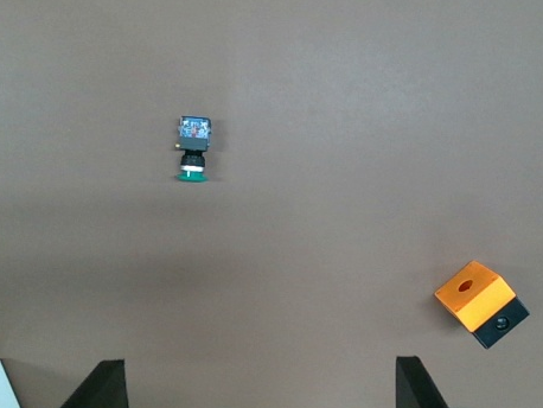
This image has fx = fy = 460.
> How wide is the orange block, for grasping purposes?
72 mm
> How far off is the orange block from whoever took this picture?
561 mm
